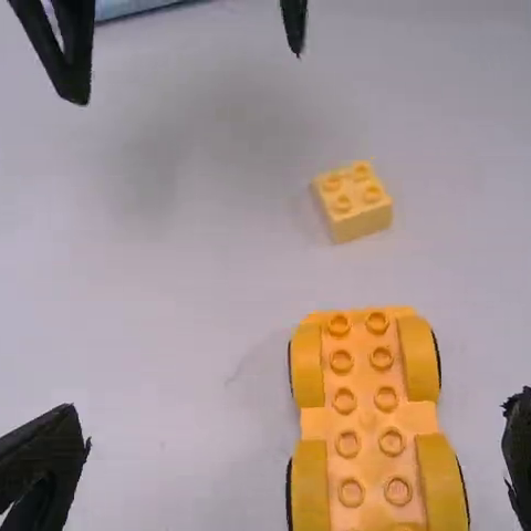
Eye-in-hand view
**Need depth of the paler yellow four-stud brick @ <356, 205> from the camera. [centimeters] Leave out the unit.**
22.3

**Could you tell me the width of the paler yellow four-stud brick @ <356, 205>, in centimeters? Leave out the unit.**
3.3

